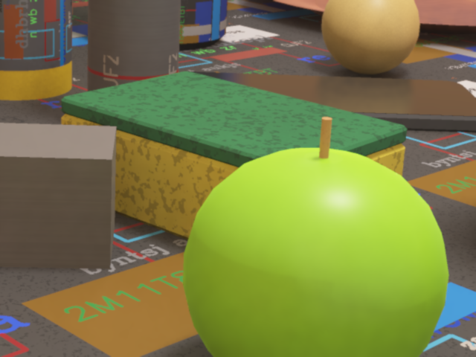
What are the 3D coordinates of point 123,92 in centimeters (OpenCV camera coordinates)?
(-4.4, -3.3, 42.6)

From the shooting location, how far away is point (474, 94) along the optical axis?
0.616 metres

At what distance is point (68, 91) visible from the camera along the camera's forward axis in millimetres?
575

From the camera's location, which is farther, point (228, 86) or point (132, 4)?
point (132, 4)

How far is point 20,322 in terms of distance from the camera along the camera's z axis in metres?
0.321

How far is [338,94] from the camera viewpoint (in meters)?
0.565

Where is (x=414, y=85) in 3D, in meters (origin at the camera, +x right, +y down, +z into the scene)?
(0.095, -0.050, 0.593)

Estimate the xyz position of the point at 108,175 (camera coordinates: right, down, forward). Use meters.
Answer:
(-0.041, -0.001, 0.351)

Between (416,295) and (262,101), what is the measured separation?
175 millimetres

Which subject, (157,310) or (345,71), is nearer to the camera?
(157,310)

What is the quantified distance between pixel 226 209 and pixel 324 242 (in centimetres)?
2.8

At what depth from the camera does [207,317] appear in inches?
10.62

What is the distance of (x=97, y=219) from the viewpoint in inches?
13.98

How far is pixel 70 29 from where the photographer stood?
1.863ft

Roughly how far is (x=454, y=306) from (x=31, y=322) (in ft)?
0.430

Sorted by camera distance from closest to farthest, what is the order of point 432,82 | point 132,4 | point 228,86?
point 228,86
point 132,4
point 432,82

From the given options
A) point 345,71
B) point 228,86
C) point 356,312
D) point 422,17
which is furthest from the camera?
point 422,17

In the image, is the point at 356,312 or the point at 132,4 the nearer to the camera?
the point at 356,312

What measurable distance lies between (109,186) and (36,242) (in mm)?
31

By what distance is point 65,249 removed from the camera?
0.358 m

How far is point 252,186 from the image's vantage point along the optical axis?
27.0cm

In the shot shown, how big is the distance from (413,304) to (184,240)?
0.460 feet
